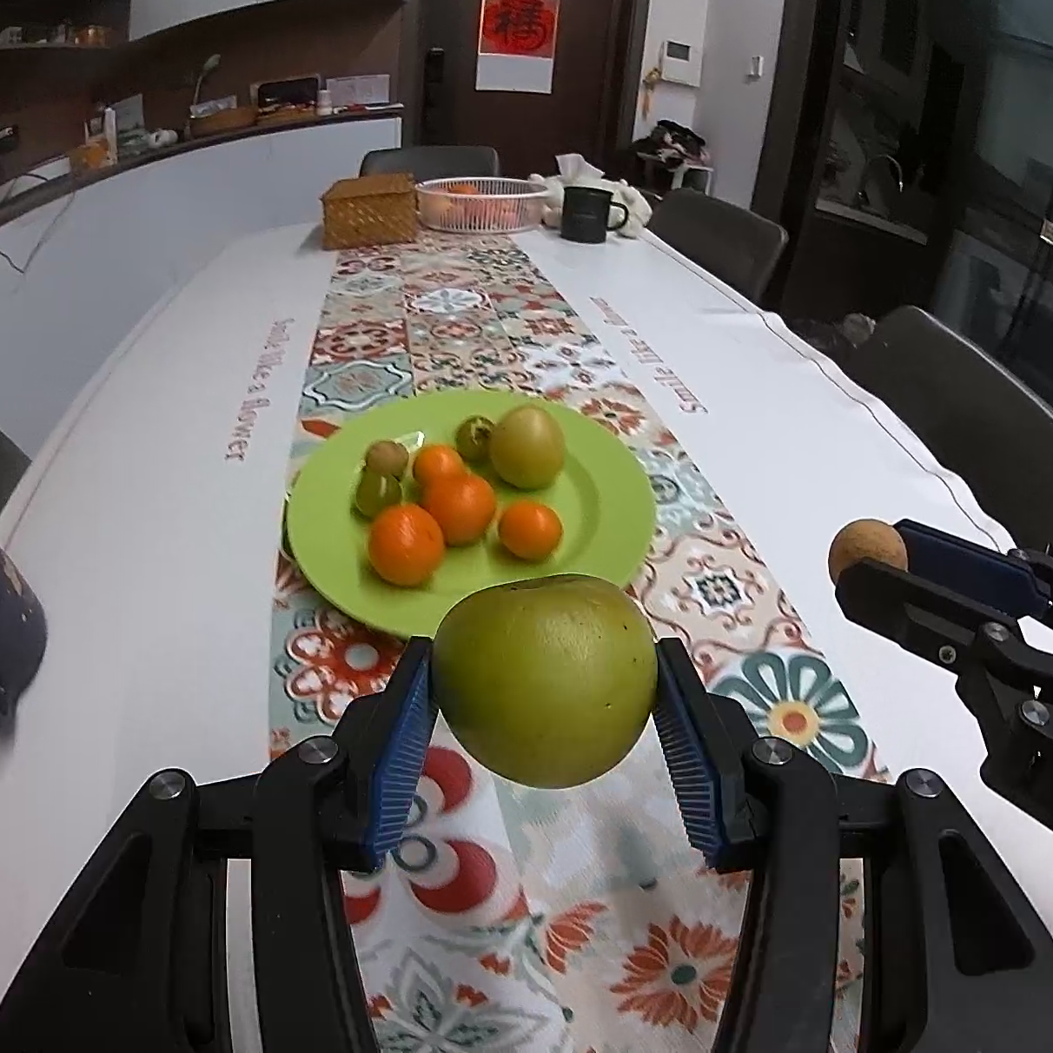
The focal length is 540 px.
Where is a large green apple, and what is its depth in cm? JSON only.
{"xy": [542, 670], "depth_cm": 9.5}
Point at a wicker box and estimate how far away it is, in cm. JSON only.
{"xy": [374, 208], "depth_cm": 73.0}
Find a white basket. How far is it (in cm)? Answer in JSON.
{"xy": [499, 203], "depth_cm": 79.7}
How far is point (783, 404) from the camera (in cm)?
47.0
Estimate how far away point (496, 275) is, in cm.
66.2
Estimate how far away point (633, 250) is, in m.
0.840
